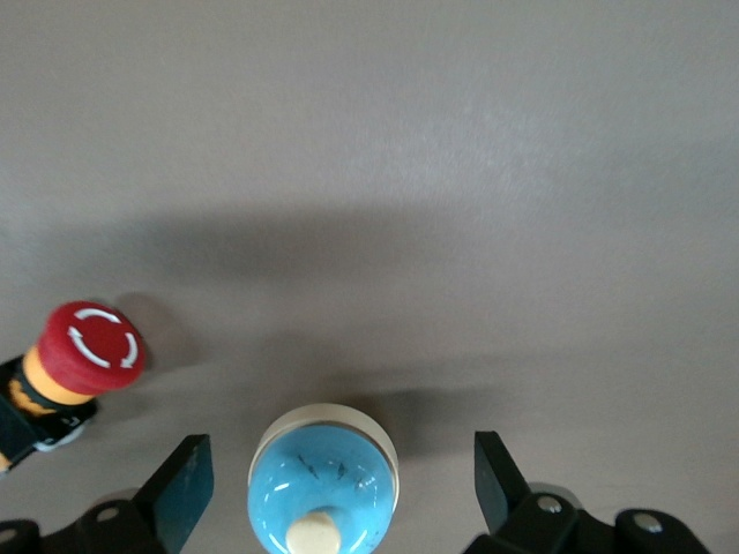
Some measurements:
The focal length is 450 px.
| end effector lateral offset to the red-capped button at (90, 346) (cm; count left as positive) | 9.3 |
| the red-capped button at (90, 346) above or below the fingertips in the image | above |
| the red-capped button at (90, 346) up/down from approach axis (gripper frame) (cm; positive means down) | -3.5 |
